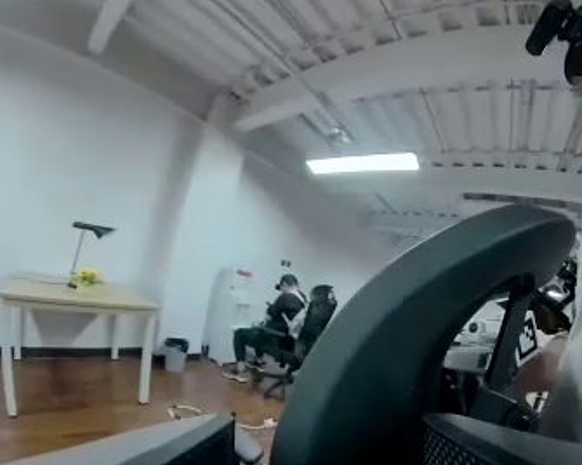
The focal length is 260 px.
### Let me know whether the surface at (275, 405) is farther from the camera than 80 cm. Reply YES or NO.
YES

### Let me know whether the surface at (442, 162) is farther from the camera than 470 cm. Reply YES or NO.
NO

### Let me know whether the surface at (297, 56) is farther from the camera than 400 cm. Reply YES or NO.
NO

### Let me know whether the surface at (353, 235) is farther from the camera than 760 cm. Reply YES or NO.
NO

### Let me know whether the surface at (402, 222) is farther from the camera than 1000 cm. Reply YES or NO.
NO

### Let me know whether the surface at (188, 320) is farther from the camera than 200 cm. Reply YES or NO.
YES

